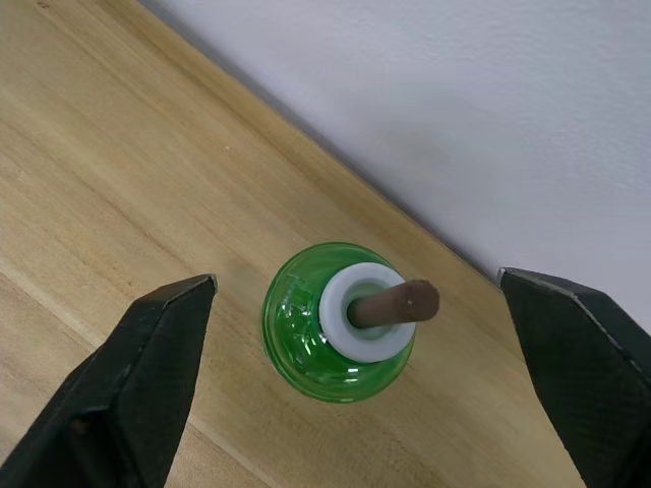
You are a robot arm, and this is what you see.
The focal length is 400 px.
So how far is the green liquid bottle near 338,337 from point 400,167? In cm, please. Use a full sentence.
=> Measured in 3D, the distance from the green liquid bottle near 338,337 to point 400,167 is 12 cm.
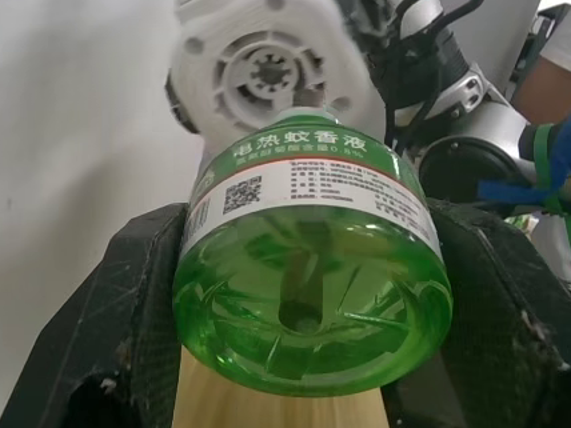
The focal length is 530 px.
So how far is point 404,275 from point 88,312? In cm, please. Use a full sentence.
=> Measured in 3D, the distance from point 404,275 to point 88,312 is 4 cm.
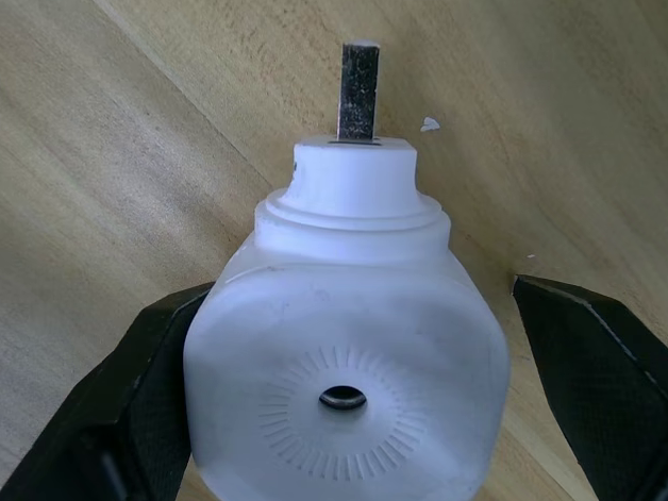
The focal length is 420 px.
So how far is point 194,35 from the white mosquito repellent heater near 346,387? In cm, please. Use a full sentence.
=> Measured in 3D, the distance from point 194,35 to the white mosquito repellent heater near 346,387 is 8 cm.
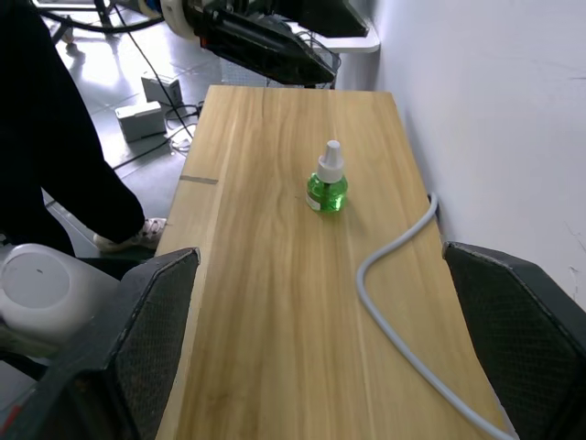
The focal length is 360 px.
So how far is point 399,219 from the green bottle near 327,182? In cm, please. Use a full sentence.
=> Measured in 3D, the distance from point 399,219 to the green bottle near 327,182 is 9 cm.
